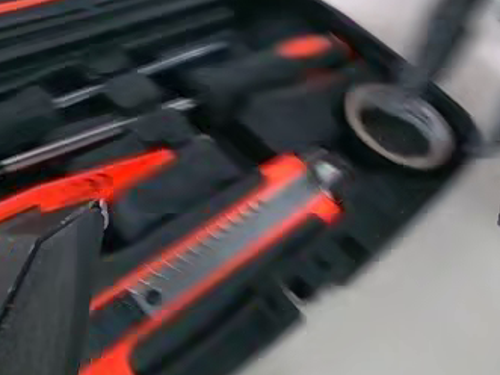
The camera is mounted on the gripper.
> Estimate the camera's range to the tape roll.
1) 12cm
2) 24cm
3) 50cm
2
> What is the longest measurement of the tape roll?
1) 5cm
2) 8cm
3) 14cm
1
